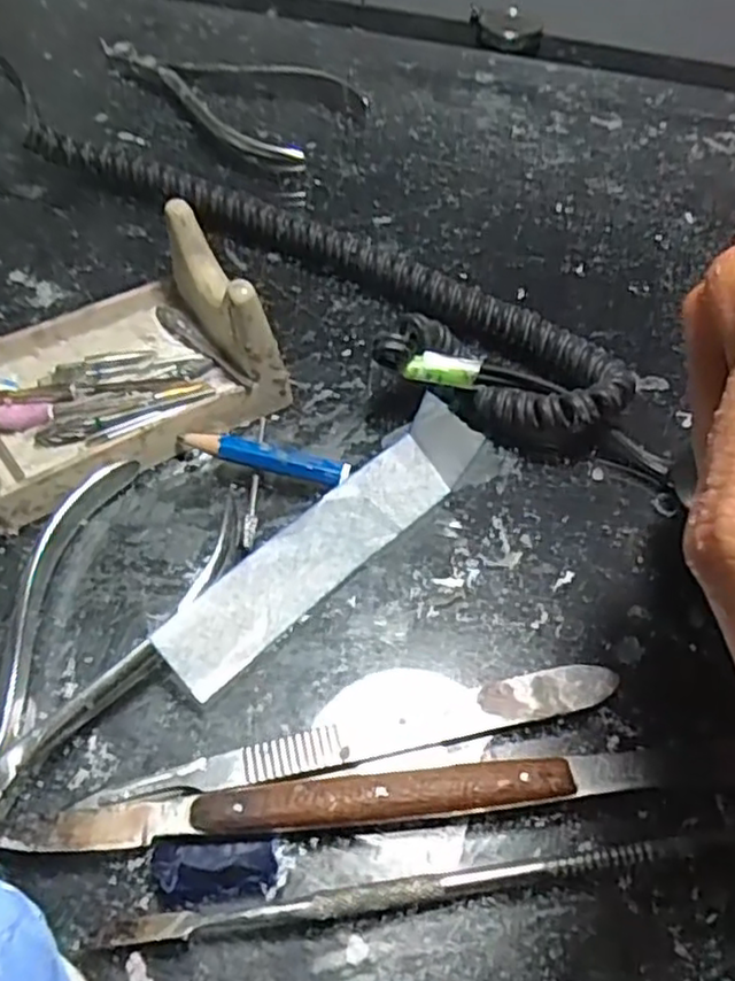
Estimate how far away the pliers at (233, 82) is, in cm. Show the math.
Edges: (112, 62), (367, 98)
Actual span across the line of sight ~ 11.3 cm
Apparent span = sqrt((367 - 112)**2 + (98 - 62)**2) = 258 px
Focal length ~ 780 px
Depth = focal length * actual span / apparent span = 780 * 11.3 / 258 = 34.2 cm
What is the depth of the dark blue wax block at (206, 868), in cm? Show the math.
Edges: (151, 873), (278, 871)
Actual span across the line of sight ~ 2.7 cm
Apparent span = sqrt((278 - 151)**2 + (873 - 871)**2) = 127 px
Depth = focal length * actual span / apparent span = 780 * 2.7 / 127 = 16.6 cm
